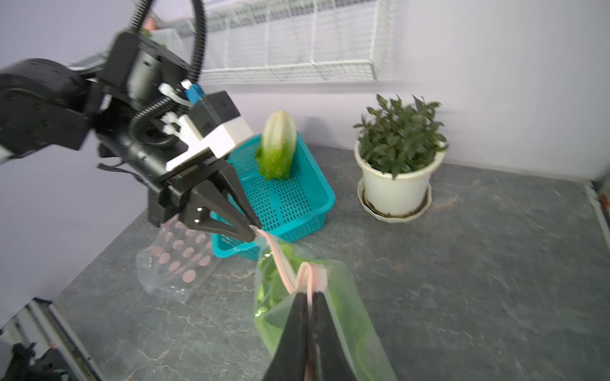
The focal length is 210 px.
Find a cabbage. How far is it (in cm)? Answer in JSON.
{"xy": [278, 140], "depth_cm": 57.5}
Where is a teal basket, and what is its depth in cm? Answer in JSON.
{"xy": [291, 204], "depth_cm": 58.4}
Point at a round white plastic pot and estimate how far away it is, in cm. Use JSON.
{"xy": [395, 196], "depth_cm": 42.7}
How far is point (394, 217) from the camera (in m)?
0.476
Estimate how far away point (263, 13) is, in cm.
51.6
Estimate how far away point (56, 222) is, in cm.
58.8
